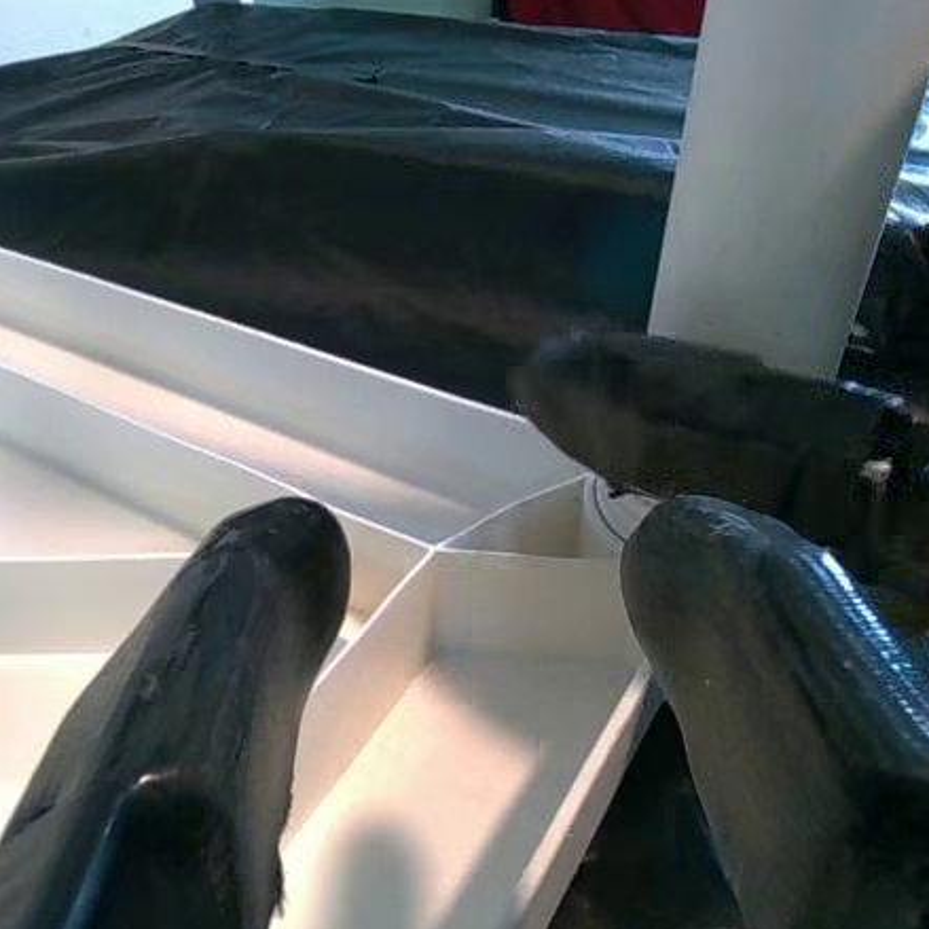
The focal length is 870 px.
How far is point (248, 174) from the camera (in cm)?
36.1
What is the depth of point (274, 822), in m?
0.074
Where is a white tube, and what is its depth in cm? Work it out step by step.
Pixel: (820, 49)
Edges: (687, 118), (899, 171)
Apparent size = √((899 − 687)² + (171 − 118)²) = 219 px
Physical size ≈ 3.3 cm
Distance = focal length × physical size ÷ apparent size = 870 × 3.3 ÷ 219 = 13.1 cm
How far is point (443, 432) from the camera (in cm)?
22.8
